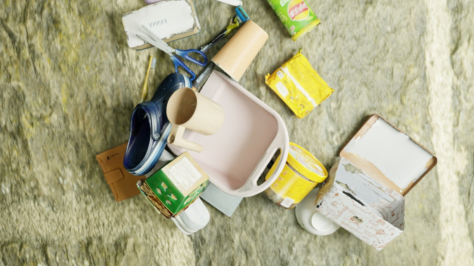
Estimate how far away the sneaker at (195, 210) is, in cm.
101.8
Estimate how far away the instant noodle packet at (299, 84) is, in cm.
95.1
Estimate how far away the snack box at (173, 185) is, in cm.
92.2
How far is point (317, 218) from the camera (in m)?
0.947
